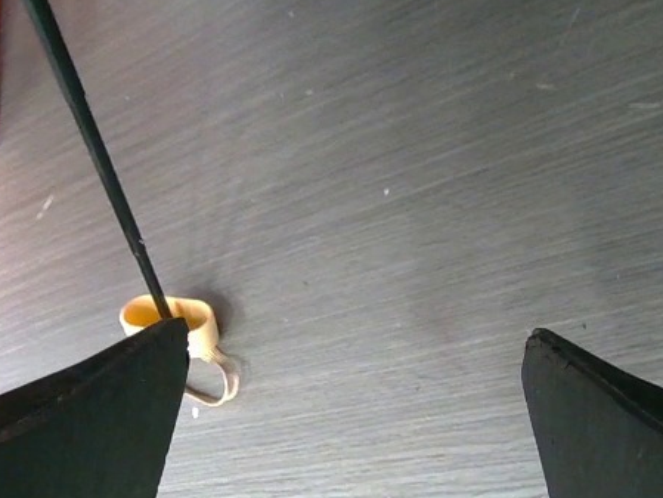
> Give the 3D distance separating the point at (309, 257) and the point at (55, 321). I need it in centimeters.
23 cm
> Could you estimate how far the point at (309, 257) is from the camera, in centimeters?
33 cm
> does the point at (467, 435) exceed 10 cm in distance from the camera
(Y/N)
Y
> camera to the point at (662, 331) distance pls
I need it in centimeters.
23 cm
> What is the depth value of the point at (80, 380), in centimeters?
10 cm
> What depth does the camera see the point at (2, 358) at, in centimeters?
46 cm
